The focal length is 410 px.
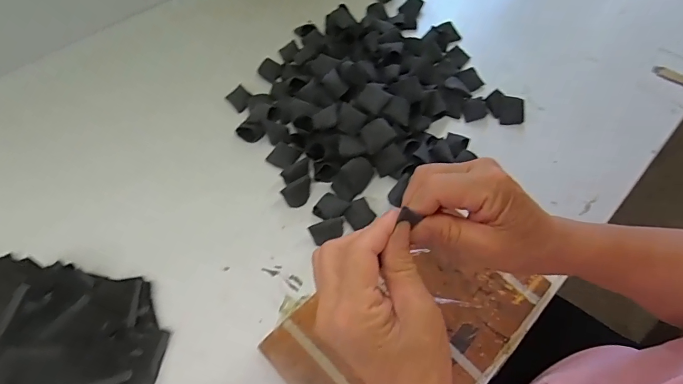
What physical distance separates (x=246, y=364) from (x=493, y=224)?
0.309 m

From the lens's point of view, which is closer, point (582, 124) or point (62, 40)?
point (582, 124)

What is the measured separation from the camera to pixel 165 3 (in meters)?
0.866

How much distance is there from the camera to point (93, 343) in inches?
16.52

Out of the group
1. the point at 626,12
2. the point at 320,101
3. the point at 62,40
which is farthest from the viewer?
the point at 62,40

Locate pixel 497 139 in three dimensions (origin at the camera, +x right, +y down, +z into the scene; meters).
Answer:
(0.229, -0.076, 0.583)

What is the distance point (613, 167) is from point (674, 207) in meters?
1.377

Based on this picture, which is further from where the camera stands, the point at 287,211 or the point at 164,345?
the point at 287,211

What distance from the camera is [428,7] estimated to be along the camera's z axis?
1210 mm

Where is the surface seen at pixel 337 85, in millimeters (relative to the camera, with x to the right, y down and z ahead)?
(-5, -150, 571)

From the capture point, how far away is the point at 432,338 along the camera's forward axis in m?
0.218

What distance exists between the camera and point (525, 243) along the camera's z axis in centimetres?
24.6

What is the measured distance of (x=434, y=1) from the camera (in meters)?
1.210

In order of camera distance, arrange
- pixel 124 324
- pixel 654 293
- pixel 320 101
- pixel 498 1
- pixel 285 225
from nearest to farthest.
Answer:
1. pixel 654 293
2. pixel 124 324
3. pixel 285 225
4. pixel 320 101
5. pixel 498 1

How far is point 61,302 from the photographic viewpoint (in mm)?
425

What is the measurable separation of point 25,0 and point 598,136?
1028mm

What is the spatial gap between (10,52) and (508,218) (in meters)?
0.984

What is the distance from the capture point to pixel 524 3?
3.949ft

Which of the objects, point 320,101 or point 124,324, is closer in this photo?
point 124,324

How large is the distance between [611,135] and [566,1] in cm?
83.8

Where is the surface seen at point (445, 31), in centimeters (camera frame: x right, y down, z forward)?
(18.1, -27.8, 69.2)

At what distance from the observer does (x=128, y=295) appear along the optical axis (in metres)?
0.465

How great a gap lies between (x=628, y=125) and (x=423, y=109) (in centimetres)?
30.9
